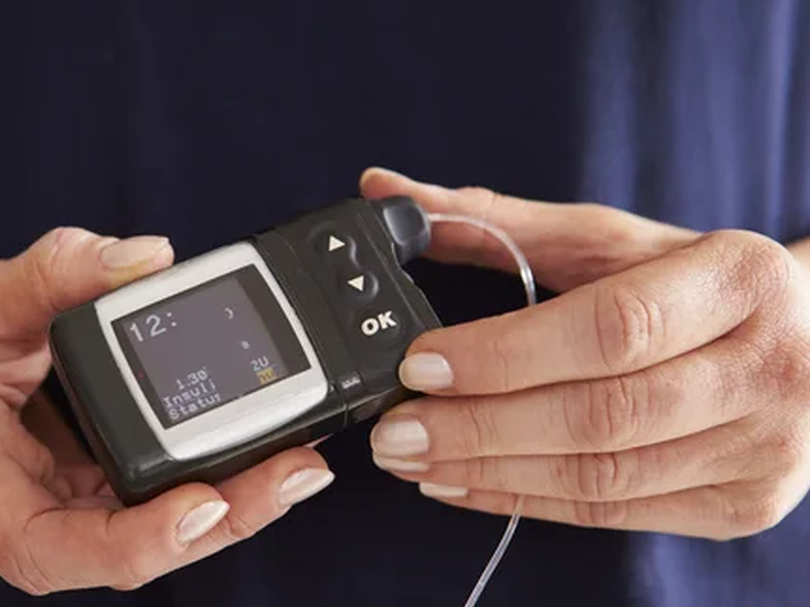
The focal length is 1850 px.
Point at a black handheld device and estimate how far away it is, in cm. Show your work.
Position in the image: (245, 347)
Endpoints: (80, 426), (426, 246)
Apparent span = √((426 − 80)² + (426 − 246)²) = 390 px
True span ≈ 7.7 cm
Depth = focal length × true span / apparent span = 1850 × 7.7 / 390 = 36.5 cm
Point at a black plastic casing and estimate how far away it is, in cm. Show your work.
Position in the image: (324, 315)
Endpoints: (87, 443), (426, 244)
Apparent span = √((426 − 87)² + (443 − 244)²) = 393 px
True span ≈ 7.7 cm
Depth = focal length × true span / apparent span = 1850 × 7.7 / 393 = 36.2 cm
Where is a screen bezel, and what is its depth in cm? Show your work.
Position in the image: (236, 410)
Endpoints: (149, 278), (272, 428)
Apparent span = √((272 − 149)² + (428 − 278)²) = 194 px
True span ≈ 3.8 cm
Depth = focal length × true span / apparent span = 1850 × 3.8 / 194 = 36.2 cm
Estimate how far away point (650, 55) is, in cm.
37.2
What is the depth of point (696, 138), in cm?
37.7
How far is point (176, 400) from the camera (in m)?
0.36
